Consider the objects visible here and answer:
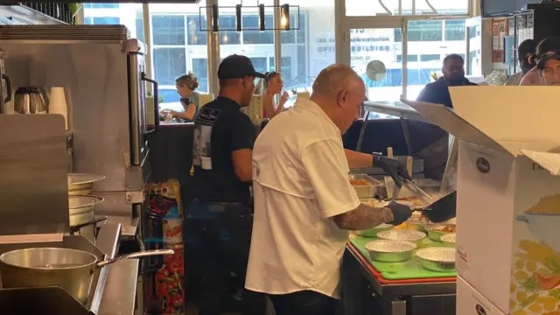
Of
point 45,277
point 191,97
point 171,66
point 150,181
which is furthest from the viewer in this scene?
point 171,66

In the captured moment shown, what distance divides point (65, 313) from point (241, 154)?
2.13 metres

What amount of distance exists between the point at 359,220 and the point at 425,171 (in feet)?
5.65

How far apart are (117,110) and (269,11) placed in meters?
6.37

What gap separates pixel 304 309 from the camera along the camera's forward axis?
2.33 meters

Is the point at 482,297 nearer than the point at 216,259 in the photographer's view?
Yes

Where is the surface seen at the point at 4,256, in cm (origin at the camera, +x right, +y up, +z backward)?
(-64, -23, -150)

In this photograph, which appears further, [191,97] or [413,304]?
[191,97]

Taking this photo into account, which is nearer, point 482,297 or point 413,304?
point 482,297

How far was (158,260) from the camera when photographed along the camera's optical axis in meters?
3.94

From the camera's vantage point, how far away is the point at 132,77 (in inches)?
135

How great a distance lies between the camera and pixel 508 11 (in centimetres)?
753

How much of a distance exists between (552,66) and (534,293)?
2.36 m

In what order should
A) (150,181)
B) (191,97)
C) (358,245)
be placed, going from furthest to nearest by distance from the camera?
(191,97)
(150,181)
(358,245)

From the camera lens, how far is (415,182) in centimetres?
357

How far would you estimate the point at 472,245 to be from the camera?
1.54 m

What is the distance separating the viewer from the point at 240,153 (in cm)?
343

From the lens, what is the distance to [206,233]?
382cm

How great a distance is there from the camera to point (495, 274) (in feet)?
4.62

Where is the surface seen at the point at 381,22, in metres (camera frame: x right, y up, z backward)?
(1.49, 2.00, -9.53)

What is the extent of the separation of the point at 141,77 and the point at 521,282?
273 centimetres

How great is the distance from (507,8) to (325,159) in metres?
6.34

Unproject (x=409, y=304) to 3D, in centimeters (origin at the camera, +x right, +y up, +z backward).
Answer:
(43, -48, -211)
